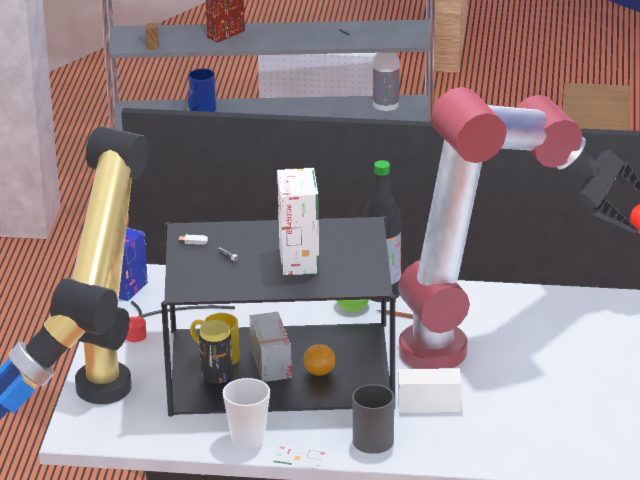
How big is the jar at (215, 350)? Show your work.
True size ≈ 12.2 cm
Opposite edges: (214, 320), (217, 383)
Apparent size = √((217 - 214)² + (383 - 320)²) = 63 px
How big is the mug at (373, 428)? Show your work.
True size ≈ 12.7 cm
Opposite edges: (373, 384), (373, 453)
Apparent size = 453 - 384 = 69 px
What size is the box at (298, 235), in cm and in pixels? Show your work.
True size ≈ 19.3 cm
Opposite edges: (297, 169), (300, 273)
Apparent size = √((300 - 297)² + (273 - 169)²) = 104 px
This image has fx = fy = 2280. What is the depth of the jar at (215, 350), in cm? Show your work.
Depth = focal length × true size / apparent size = 2280 × 12.2 / 63 = 441.5 cm
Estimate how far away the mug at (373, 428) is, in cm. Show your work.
Depth = focal length × true size / apparent size = 2280 × 12.7 / 69 = 419.7 cm
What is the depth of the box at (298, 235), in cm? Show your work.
Depth = focal length × true size / apparent size = 2280 × 19.3 / 104 = 423.1 cm
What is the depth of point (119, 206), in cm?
409.2
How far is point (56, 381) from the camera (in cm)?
572.9
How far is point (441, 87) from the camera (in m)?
7.034
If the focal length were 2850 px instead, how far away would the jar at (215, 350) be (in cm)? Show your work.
Depth = focal length × true size / apparent size = 2850 × 12.2 / 63 = 551.9 cm
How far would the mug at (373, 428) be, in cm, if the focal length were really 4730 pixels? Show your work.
Depth = focal length × true size / apparent size = 4730 × 12.7 / 69 = 870.6 cm
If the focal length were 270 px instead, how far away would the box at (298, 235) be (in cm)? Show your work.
Depth = focal length × true size / apparent size = 270 × 19.3 / 104 = 50.1 cm
